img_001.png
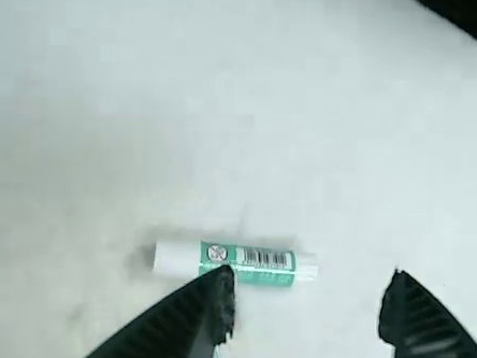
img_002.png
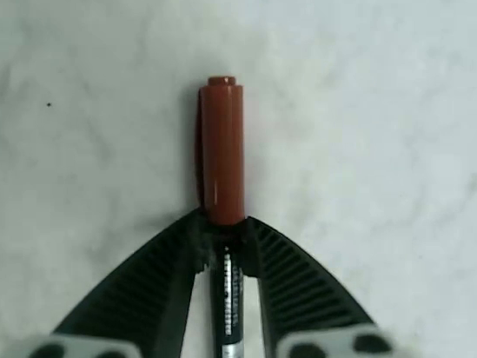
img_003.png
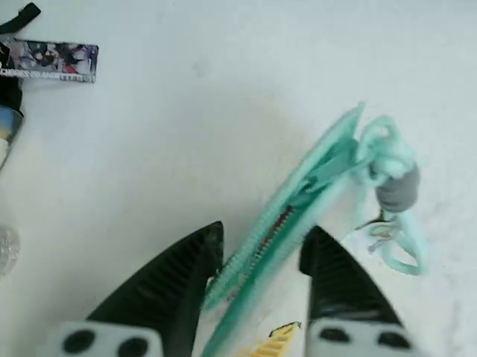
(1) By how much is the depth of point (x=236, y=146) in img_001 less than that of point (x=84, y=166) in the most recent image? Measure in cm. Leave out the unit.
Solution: 9
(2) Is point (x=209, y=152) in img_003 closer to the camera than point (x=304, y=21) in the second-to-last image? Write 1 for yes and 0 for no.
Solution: 0
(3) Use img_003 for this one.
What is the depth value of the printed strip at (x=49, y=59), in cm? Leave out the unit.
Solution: 38
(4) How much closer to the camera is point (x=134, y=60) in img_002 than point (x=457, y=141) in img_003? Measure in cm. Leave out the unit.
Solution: 17
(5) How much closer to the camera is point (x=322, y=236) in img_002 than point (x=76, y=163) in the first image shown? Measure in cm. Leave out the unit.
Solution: 12
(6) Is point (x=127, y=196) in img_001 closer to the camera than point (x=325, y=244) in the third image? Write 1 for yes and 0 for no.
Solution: 0
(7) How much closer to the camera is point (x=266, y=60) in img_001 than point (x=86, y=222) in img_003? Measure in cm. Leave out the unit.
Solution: 5
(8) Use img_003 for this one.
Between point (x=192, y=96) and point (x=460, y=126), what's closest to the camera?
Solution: point (x=460, y=126)
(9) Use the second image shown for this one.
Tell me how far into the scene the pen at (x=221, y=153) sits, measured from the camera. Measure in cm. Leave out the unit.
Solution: 11
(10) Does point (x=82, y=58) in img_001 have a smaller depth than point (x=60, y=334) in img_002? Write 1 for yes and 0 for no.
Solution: 0
